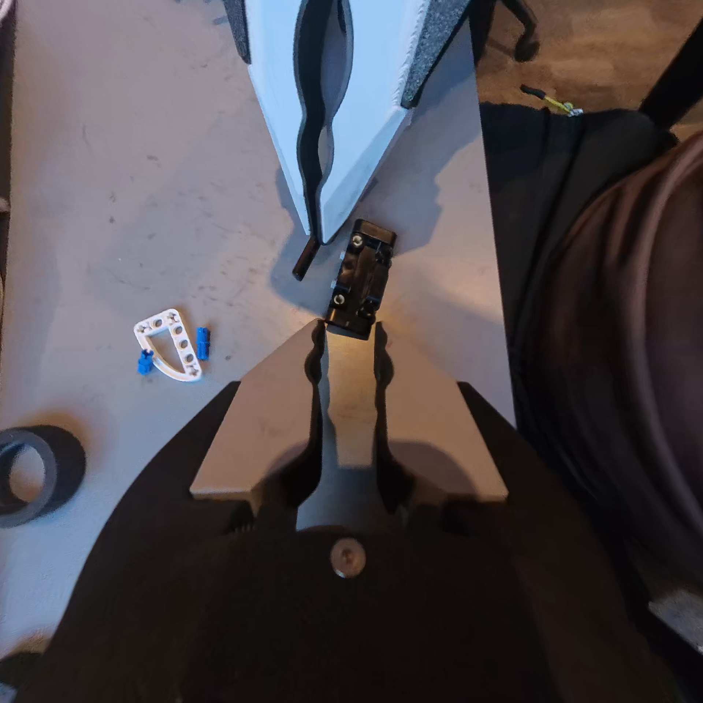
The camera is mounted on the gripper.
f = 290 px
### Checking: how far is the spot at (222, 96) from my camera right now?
~17.5 cm

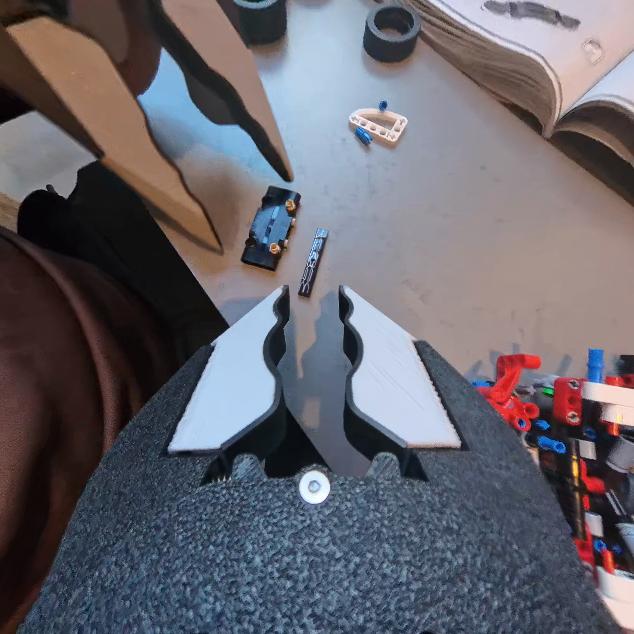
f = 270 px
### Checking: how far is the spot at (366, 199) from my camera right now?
~18.8 cm

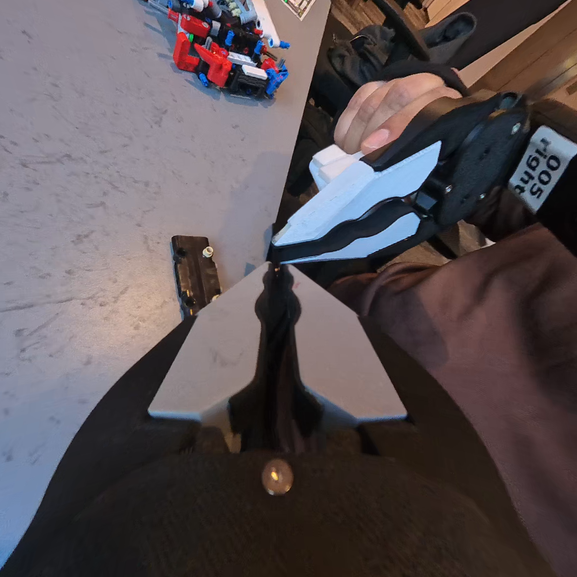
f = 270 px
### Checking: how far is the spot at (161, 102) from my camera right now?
~20.3 cm

